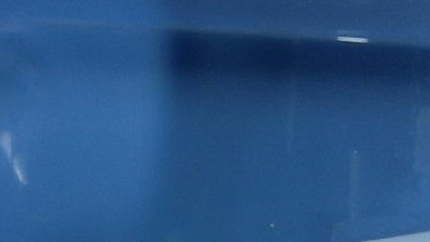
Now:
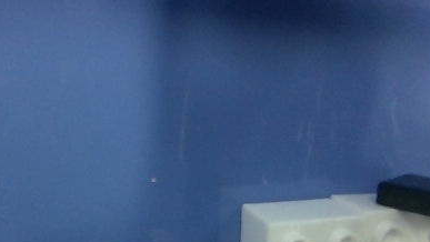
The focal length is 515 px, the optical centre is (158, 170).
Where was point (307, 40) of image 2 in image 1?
[416, 86]
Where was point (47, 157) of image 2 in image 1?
[185, 207]
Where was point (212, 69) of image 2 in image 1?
[331, 118]
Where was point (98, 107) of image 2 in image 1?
[230, 159]
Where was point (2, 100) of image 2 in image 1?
[147, 159]
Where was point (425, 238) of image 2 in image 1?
out of view
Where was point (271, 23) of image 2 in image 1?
[384, 73]
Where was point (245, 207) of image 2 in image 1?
out of view
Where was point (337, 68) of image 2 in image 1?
out of view
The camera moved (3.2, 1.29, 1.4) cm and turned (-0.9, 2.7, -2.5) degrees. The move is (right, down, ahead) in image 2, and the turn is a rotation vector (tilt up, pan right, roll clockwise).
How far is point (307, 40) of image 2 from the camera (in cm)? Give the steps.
Match in image 1: (416, 86)
Lens distortion: small
With the camera's turn undone = (416, 86) rotated by (0.9, -2.7, 2.5) degrees = (390, 90)
Shift in x = 390 - 307 = 83 px
Pixels from centre = 390 - 158 = 232 px
Depth = (focal length * move right - pixels from centre * move ahead) / shift = (515 * 3.2 - 232 * 1.4) / 83 = (1648 - 324.8) / 83 = 1323.2 / 83 = 15.9 cm
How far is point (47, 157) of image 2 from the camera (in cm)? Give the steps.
Match in image 1: (185, 207)
Lens distortion: small
With the camera's turn undone = (185, 207) rotated by (0.9, -2.7, 2.5) degrees = (159, 199)
Shift in x = 159 - 47 = 112 px
Pixels from centre = 159 - 158 = 1 px
Depth = (focal length * move right - pixels from centre * move ahead) / shift = (515 * 3.2 - 1 * 1.4) / 112 = (1648 - 1.4) / 112 = 1646.6 / 112 = 14.7 cm
